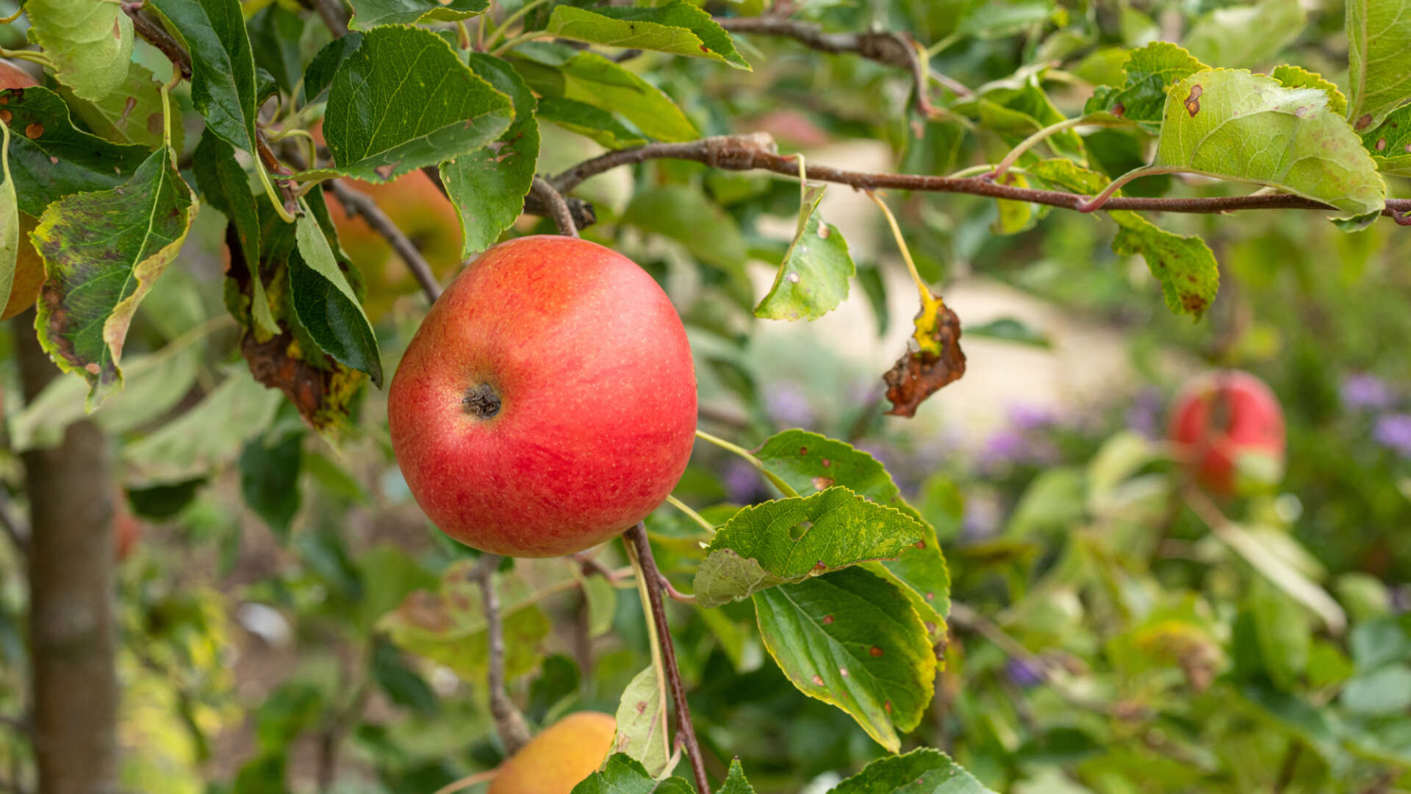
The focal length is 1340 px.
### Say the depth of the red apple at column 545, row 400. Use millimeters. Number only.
300

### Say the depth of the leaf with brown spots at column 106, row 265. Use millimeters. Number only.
282

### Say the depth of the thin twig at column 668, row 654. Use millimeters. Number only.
332

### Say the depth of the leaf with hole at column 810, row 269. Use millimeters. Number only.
328

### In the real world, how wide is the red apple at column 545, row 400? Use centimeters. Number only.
7.5

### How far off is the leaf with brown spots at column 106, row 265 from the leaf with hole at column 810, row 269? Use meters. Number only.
0.159

